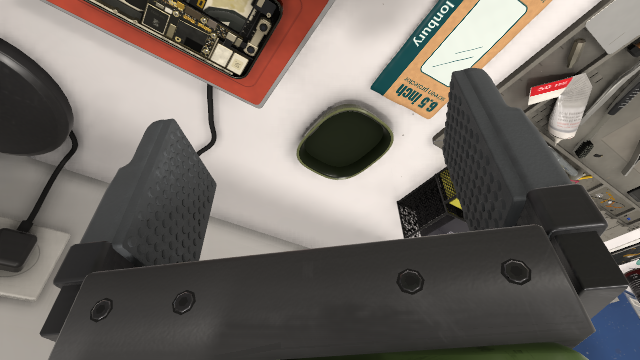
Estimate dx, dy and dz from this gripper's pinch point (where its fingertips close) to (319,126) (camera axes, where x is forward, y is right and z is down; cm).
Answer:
(28.1, 0.1, -4.7)

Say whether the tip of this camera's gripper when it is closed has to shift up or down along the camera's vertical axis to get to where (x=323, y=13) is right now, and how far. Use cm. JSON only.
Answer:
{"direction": "up", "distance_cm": 9.9}

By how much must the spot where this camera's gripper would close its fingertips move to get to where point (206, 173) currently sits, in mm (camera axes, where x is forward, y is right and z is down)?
(10, -45, 14)

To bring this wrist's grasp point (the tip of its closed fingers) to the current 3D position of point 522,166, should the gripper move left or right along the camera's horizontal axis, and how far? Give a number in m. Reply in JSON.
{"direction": "right", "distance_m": 0.048}

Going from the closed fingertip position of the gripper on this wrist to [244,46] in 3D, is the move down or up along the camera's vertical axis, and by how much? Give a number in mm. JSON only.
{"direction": "up", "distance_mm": 80}

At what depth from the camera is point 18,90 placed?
1.143 feet

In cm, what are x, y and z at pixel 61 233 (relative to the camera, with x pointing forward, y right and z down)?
(41.9, -31.4, 6.5)

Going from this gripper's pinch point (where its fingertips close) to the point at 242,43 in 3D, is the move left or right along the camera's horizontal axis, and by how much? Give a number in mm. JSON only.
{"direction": "left", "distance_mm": 54}

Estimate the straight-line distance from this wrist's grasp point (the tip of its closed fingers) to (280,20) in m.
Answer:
0.149

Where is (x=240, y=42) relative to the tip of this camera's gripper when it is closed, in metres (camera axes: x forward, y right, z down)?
(0.117, -0.056, -0.082)

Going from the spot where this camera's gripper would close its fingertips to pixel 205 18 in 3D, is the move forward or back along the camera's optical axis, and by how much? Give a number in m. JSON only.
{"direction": "forward", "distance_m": 0.105}

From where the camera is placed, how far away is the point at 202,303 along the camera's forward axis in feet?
0.217

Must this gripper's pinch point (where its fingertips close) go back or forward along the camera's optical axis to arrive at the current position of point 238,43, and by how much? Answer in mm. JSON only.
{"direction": "forward", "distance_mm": 118}

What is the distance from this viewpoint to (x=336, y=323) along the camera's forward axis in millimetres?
59

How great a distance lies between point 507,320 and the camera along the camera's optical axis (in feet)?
0.179

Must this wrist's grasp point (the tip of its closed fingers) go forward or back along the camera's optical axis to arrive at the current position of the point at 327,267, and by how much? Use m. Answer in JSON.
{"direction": "back", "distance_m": 0.064}

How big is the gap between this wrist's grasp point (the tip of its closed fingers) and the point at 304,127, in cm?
29.0
